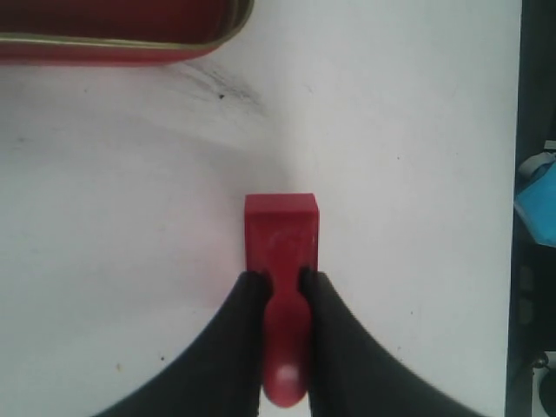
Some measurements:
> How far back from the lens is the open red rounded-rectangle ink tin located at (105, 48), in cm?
Around 9.8 cm.
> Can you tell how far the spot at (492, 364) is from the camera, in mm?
Maybe 256 mm.
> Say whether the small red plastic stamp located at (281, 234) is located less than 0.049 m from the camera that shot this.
no
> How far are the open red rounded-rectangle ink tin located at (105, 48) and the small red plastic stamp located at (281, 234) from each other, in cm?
I get 6.1 cm.
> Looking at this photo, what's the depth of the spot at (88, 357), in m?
I'd say 0.114 m.
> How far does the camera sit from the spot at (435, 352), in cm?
I'd estimate 21.8 cm.
